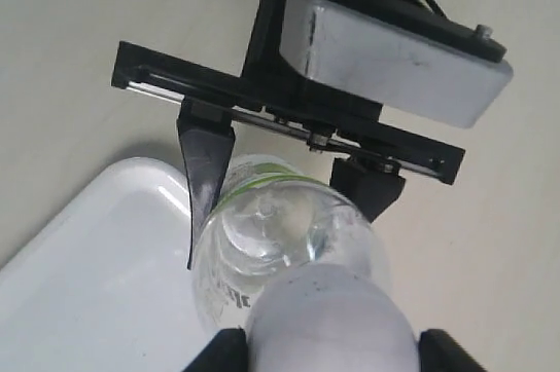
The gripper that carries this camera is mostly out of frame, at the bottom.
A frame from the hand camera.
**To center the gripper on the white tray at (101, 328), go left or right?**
left

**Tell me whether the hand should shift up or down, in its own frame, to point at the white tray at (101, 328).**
down

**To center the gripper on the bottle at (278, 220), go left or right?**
left

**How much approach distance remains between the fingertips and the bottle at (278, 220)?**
6.0 centimeters

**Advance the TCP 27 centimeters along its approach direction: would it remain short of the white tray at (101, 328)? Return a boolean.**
false

